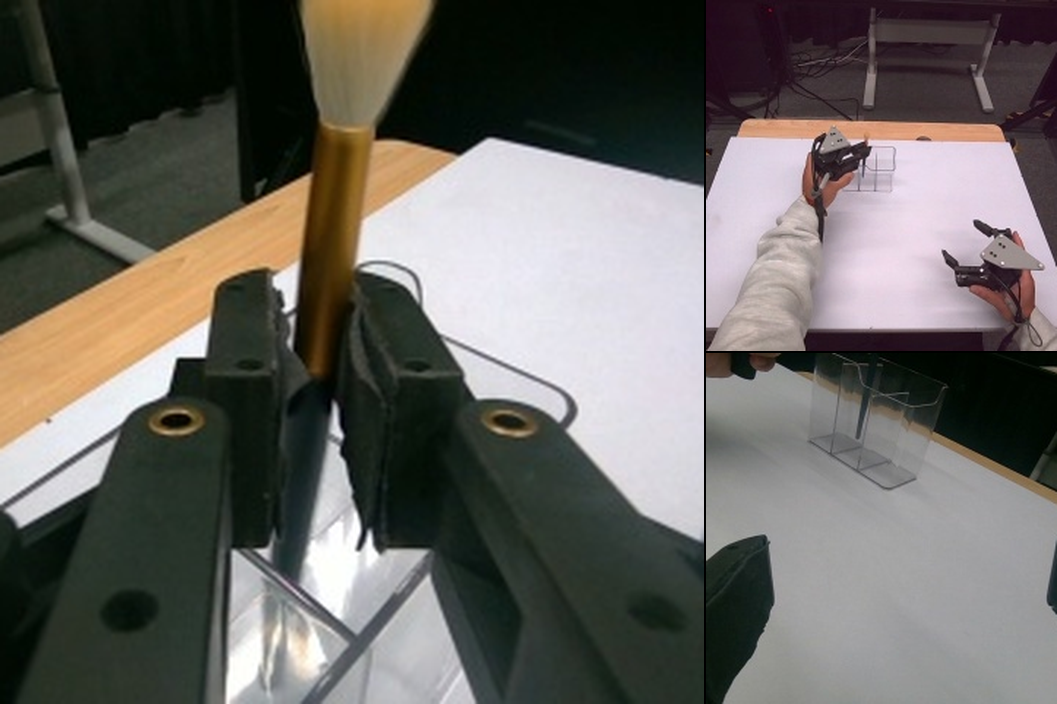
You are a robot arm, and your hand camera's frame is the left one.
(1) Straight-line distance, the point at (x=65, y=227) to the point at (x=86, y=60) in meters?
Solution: About 0.674 meters apart.
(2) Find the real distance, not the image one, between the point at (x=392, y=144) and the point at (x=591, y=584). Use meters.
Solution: approx 0.543 meters
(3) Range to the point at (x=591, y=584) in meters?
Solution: The point at (x=591, y=584) sits about 0.055 meters away.
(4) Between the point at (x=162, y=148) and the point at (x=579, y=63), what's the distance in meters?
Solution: Looks like 1.750 meters.
